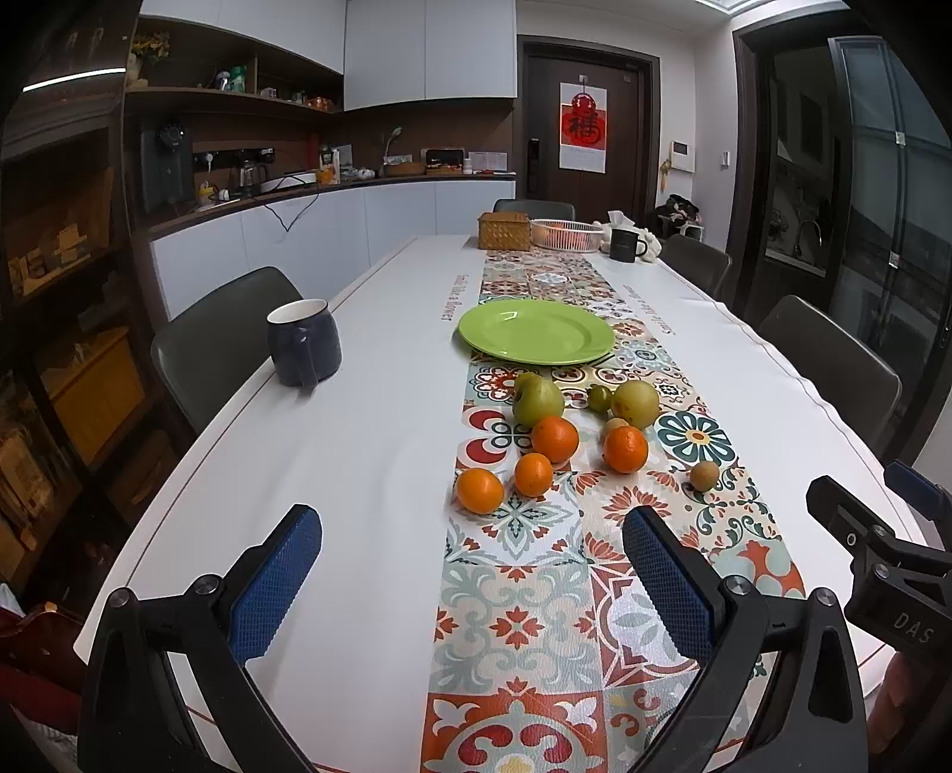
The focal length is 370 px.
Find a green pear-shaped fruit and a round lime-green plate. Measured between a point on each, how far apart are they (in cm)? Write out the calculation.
Green pear-shaped fruit: at (540, 398), depth ≈ 31.5 cm
Round lime-green plate: at (527, 331), depth ≈ 51.6 cm
Gap across the image ≈ 10.2 cm
Depth gap = 51.6 − 31.5 = 20.1 cm
Total distance = √(gap across the image² + depth gap²) = √(10.2² + 20.1²) = 22.5 cm
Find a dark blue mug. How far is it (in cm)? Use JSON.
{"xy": [302, 331], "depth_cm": 36.8}
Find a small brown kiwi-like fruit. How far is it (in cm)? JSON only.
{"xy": [705, 473], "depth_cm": 25.9}
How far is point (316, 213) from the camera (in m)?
1.333
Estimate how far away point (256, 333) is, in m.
0.510
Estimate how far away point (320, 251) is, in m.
1.435
